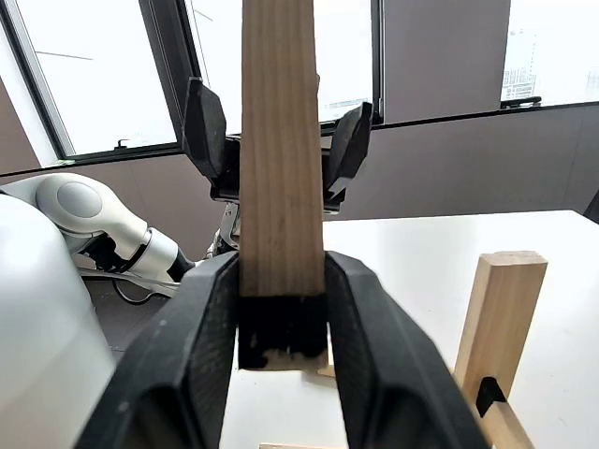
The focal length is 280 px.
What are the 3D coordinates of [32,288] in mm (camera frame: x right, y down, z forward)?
(-225, 41, 247)

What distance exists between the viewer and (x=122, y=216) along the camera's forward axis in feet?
1.131

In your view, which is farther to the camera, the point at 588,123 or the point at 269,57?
the point at 588,123

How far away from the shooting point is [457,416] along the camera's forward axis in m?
0.046

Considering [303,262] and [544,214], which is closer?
[303,262]

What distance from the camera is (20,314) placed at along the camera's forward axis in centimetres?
23.3

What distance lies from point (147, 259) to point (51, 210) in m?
0.108

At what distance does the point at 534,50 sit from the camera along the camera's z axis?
1.205 m

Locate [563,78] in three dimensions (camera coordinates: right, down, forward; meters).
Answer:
(1.194, -0.716, 1.219)

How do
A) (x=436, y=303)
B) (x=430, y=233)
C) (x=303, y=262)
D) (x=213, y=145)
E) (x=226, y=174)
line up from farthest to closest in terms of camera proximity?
1. (x=430, y=233)
2. (x=436, y=303)
3. (x=226, y=174)
4. (x=213, y=145)
5. (x=303, y=262)

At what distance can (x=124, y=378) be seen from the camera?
5.3 centimetres

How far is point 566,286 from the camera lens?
1.608 feet

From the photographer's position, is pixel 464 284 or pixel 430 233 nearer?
pixel 464 284

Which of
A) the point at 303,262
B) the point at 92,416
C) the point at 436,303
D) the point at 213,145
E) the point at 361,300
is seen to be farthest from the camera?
the point at 436,303

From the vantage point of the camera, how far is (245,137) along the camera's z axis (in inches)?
4.29

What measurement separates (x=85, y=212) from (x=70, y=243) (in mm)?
39

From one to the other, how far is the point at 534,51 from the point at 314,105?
1698 mm

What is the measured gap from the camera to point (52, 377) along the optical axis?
9.85 inches

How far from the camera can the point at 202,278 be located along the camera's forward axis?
0.077 m

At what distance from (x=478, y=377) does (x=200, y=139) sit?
0.251 m

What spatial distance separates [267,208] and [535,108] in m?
1.589

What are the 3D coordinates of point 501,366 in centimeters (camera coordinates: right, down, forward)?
(15.4, 9.1, 20.8)
